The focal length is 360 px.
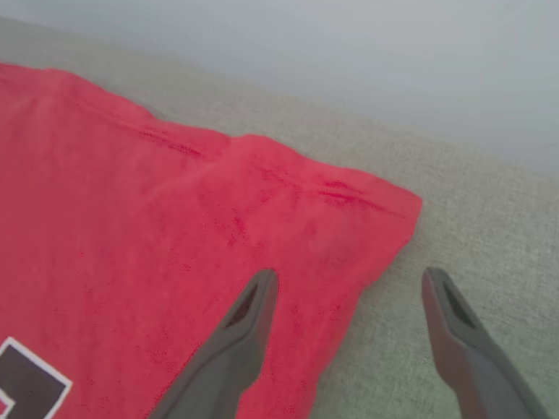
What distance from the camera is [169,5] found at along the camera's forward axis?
0.393m

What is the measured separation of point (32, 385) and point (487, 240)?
9.10 inches

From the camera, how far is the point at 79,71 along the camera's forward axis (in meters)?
0.307

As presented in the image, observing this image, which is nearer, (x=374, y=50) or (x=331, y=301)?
(x=331, y=301)

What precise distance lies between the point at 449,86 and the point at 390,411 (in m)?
0.273

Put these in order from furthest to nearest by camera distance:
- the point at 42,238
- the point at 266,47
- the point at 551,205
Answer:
1. the point at 266,47
2. the point at 42,238
3. the point at 551,205

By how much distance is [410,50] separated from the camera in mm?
295

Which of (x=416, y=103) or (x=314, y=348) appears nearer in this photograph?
(x=314, y=348)

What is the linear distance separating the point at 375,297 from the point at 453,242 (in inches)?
2.07

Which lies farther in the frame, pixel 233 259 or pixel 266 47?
pixel 266 47

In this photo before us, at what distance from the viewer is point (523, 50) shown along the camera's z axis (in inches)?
9.62

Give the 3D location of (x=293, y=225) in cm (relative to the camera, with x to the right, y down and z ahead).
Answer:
(0.8, 0.9, 19.4)

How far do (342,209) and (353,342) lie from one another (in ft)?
0.227

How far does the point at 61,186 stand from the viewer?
0.793 feet

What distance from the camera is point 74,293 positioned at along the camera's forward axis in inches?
7.77

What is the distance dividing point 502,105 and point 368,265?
0.226m

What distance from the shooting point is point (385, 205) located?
18.9cm

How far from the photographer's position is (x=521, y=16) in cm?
22.7

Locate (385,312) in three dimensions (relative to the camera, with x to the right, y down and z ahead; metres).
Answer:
(0.050, 0.050, 0.166)

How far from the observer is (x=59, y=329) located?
18.8cm

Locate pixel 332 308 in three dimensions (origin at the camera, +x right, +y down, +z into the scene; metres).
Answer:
(0.025, 0.048, 0.170)

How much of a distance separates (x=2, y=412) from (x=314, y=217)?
0.168 meters

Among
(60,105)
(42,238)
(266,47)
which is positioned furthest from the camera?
(266,47)
